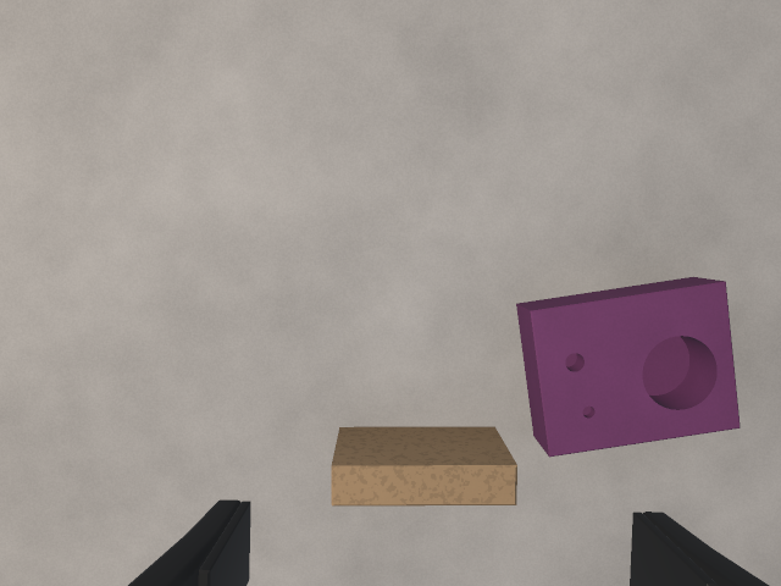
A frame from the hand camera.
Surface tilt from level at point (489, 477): 0°
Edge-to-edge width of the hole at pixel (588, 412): 4 millimetres
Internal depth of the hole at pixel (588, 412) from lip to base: 4 millimetres
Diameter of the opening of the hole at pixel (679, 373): 26 millimetres
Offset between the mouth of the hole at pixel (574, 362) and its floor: 9 millimetres
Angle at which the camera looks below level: 85°
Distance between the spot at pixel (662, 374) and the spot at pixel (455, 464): 94 millimetres
